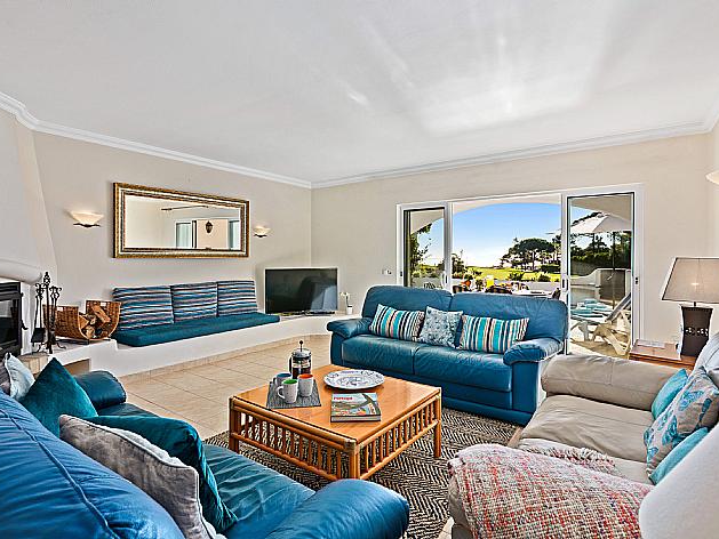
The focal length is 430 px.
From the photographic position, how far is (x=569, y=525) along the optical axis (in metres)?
1.04

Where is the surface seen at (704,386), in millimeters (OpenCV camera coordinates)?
(1254, 425, 1552)

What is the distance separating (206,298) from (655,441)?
5.12 meters

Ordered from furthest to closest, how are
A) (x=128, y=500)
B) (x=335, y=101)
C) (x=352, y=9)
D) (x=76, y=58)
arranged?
(x=335, y=101) > (x=76, y=58) > (x=352, y=9) > (x=128, y=500)

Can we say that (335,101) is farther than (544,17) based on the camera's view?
Yes

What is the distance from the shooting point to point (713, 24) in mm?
2408

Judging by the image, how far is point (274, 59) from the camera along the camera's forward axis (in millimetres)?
2804

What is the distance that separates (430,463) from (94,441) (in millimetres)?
2109

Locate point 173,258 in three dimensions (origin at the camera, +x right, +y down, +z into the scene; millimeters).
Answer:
(-2405, -142, 5491)

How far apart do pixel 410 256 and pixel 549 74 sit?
370 centimetres

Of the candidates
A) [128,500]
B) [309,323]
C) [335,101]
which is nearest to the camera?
[128,500]

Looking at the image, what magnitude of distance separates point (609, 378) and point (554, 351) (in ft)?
3.24

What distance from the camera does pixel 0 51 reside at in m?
2.71

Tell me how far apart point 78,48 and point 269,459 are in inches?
112

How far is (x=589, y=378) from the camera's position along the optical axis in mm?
2478

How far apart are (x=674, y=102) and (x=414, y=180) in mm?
3240

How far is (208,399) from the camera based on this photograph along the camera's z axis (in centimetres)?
388

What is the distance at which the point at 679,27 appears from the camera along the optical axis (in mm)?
2437

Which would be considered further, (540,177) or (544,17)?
(540,177)

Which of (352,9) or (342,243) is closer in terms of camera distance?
(352,9)

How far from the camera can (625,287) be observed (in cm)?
473

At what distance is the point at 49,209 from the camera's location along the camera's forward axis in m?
4.31

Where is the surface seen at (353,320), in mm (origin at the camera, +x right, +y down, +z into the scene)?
(-60, 541, 4543)
